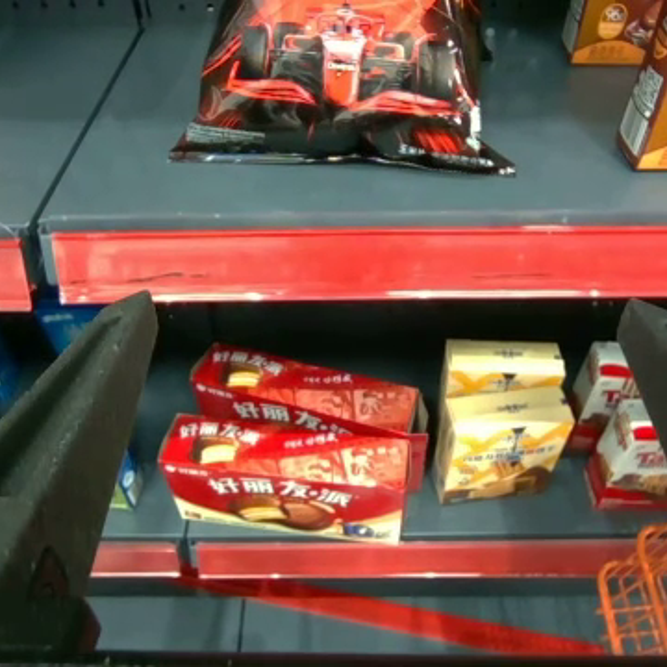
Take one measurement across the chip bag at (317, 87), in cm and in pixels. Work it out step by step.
Real span ≈ 16.6 cm
Edges: (202, 87), (478, 87)
Span in pixels = 478 - 202 = 276 px
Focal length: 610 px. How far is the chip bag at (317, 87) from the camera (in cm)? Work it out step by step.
Distance = focal length * real span / span in pixels = 610 * 16.6 / 276 = 36.7 cm
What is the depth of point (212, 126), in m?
0.371
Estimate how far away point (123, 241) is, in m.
0.345
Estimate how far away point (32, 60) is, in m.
0.484
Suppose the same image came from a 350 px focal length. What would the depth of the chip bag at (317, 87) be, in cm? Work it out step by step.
Distance = focal length * real span / span in pixels = 350 * 16.6 / 276 = 21.1 cm
